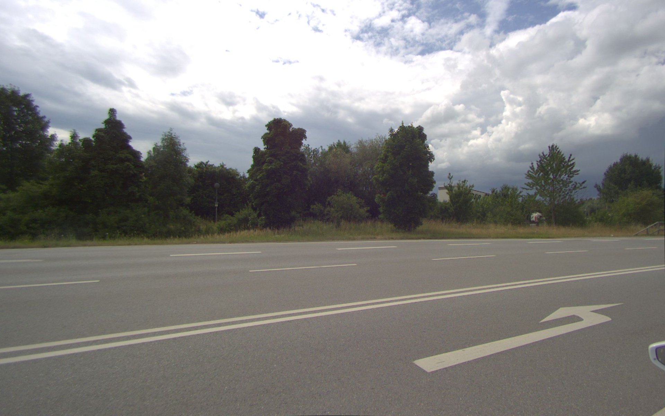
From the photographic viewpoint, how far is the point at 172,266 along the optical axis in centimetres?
835

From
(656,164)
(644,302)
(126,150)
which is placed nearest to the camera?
(644,302)

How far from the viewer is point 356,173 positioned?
37.7m

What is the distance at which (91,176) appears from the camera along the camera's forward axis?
824 inches

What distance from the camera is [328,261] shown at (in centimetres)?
950

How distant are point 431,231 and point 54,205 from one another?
24.9 metres

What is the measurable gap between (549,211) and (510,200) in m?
4.11

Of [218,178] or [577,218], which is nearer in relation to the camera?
[218,178]

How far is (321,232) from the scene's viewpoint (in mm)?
21701

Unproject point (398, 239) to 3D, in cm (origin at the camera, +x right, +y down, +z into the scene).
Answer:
(321, 140, 1723)

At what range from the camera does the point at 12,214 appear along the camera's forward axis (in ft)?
64.2

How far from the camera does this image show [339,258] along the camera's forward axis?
10.2 metres

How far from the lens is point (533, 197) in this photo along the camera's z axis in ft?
133

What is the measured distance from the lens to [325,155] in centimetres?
3578

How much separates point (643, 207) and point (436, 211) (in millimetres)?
25566

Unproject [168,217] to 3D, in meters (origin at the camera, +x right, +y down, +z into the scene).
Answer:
(-12.50, 0.47, 25.66)

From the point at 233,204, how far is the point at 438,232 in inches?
776

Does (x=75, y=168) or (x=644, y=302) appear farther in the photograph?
(x=75, y=168)

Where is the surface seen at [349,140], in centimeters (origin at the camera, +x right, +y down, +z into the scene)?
(182, -865, 4391)

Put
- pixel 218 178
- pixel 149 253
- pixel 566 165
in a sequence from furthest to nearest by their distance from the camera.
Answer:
1. pixel 566 165
2. pixel 218 178
3. pixel 149 253

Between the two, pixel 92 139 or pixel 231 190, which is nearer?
pixel 92 139

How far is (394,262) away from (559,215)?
126ft

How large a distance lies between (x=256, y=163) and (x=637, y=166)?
228 ft
